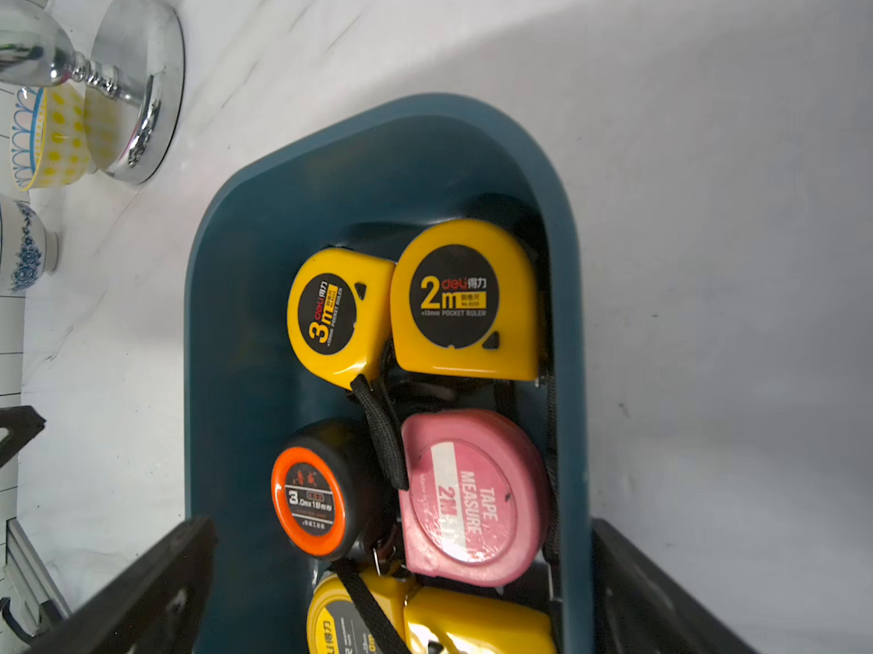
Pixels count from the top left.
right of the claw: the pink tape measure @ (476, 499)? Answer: Yep.
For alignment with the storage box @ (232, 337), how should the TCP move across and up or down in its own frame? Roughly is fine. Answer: Needs 79mm left and 1mm up to point at the storage box @ (232, 337).
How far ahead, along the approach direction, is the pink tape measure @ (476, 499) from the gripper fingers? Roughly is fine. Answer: That'd be 28mm.
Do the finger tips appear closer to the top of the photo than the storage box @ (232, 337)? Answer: Nope.
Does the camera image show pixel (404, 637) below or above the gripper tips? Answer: In the camera image, pixel (404, 637) is below the gripper tips.
